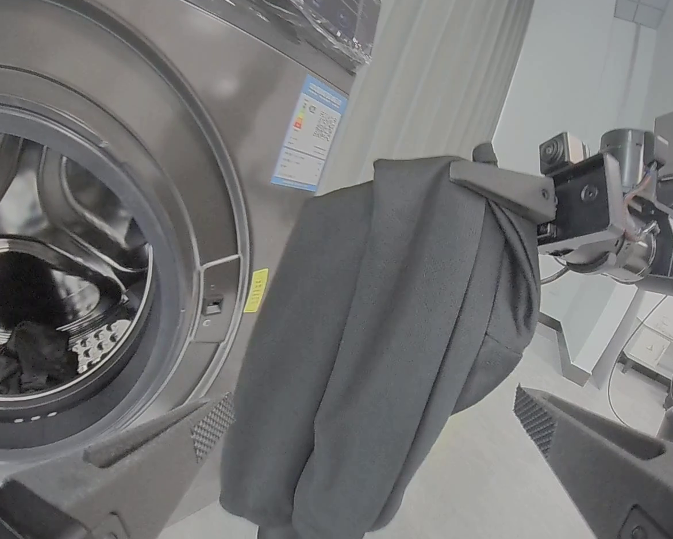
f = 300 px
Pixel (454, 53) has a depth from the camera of 1121 millimetres.
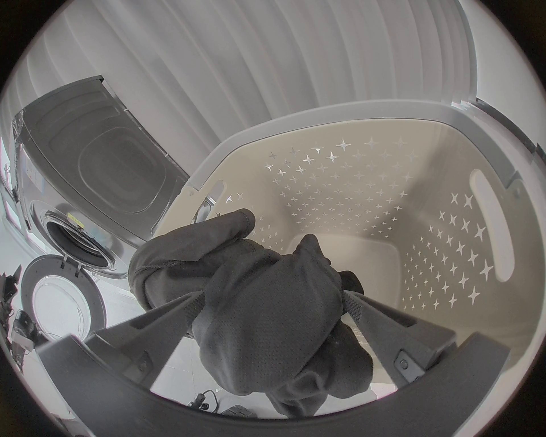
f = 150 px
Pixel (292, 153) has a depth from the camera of 233 millimetres.
